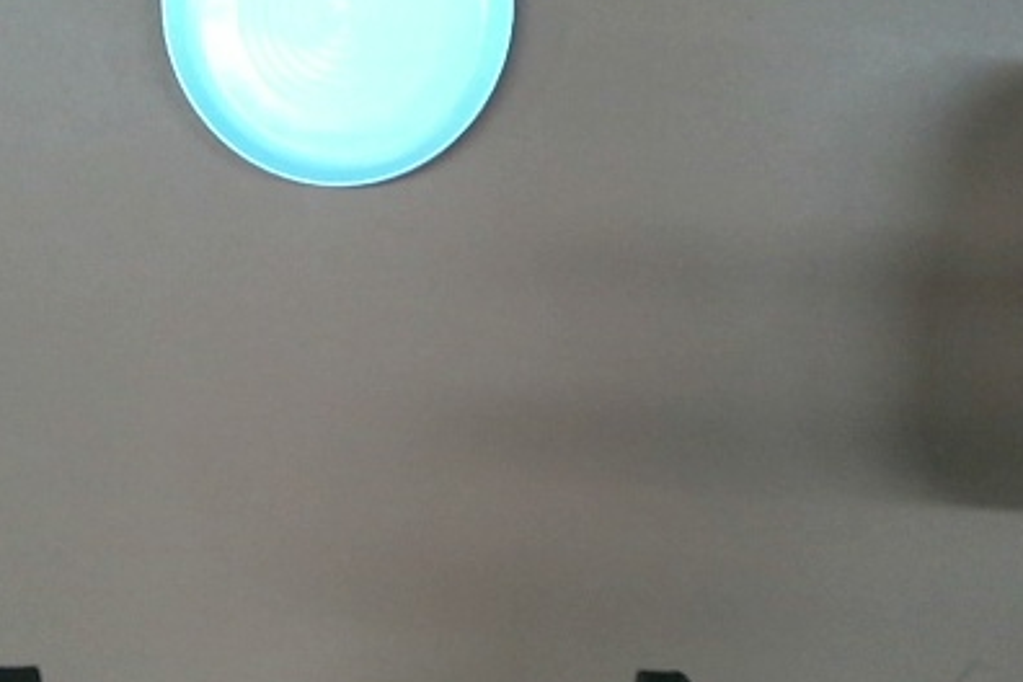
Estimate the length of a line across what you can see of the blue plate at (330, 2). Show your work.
Physical span ≈ 18.4 cm
Endpoints: (164, 2), (512, 2)
Span in pixels = 512 - 164 = 348 px
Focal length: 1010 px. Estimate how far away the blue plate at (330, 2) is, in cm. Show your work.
Depth = focal length × physical span / span in pixels = 1010 × 18.4 / 348 = 53.4 cm
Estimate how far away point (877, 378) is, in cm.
58.2
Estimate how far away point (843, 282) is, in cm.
57.1
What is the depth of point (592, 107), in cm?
55.2
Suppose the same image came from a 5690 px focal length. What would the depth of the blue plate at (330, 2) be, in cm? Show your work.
Depth = focal length × physical span / span in pixels = 5690 × 18.4 / 348 = 300.9 cm
